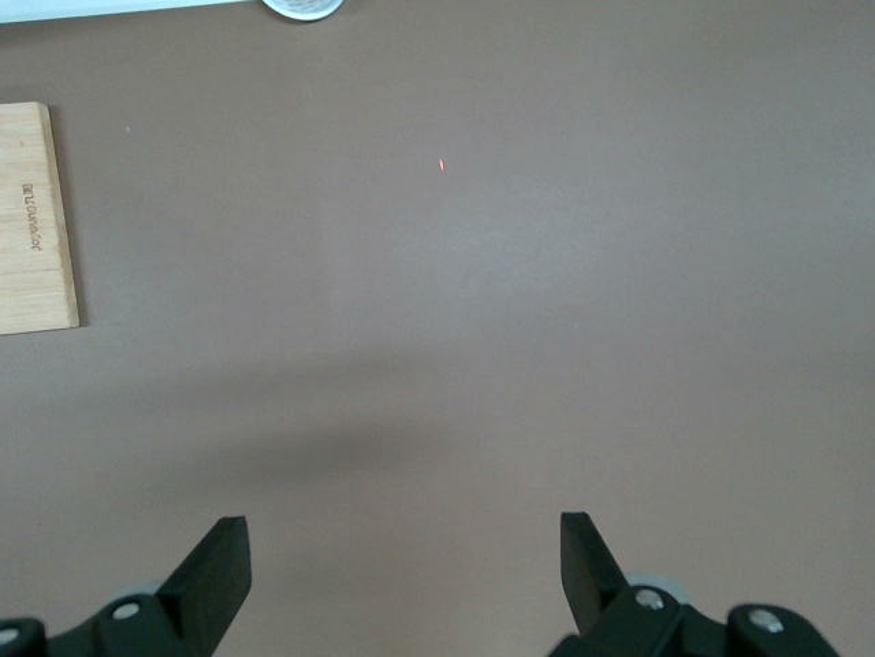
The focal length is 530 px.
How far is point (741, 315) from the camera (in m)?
0.59
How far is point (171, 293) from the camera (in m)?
0.57
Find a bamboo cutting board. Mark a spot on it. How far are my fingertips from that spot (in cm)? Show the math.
Where the fingertips would meet: at (406, 523), depth: about 16.4 cm
Bamboo cutting board: at (37, 294), depth: about 55.4 cm
Ahead = object depth - fingertip depth = 55.4 - 16.4 = 39.0 cm
Right of the fingertips: about -41.6 cm
Down from the fingertips: about -9.7 cm
Straight-line distance = sqrt(ahead^2 + right^2 + down^2) = sqrt(39.0^2 + (-41.6)^2 + (-9.7)^2) = 57.8 cm
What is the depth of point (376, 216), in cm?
57.5
